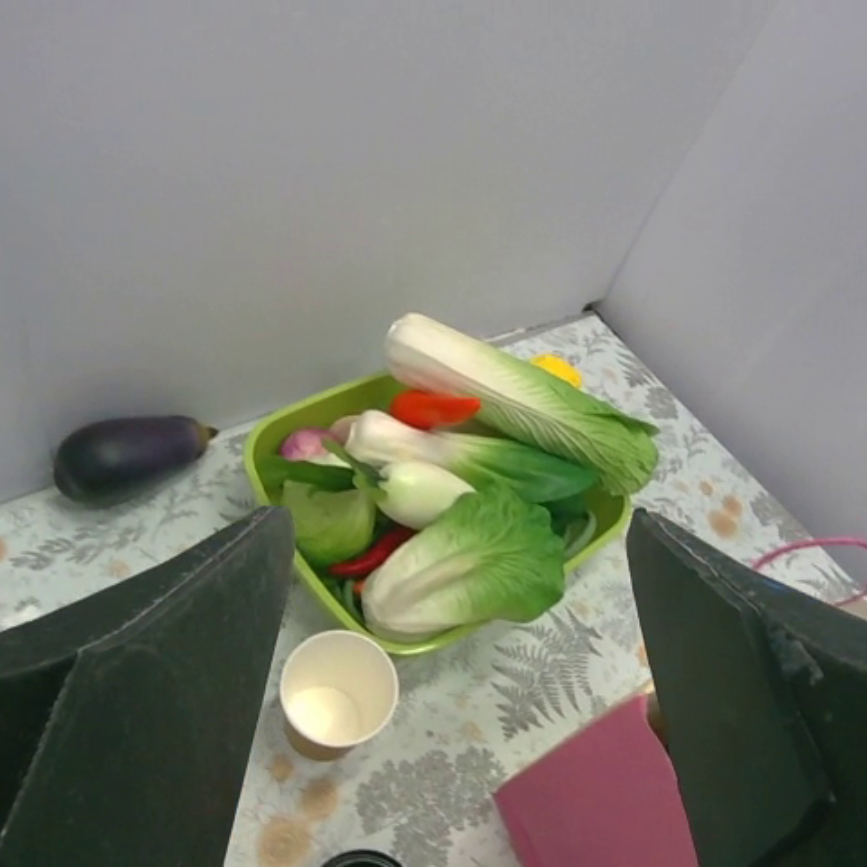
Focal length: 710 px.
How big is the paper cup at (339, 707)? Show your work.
Real size ≈ 9.0 cm
Edges: (339, 631), (339, 755)
Size in pixels = 755 - 631 = 124 px
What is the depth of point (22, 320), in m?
0.528
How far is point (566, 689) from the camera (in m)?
0.681
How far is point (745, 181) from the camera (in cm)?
88.1
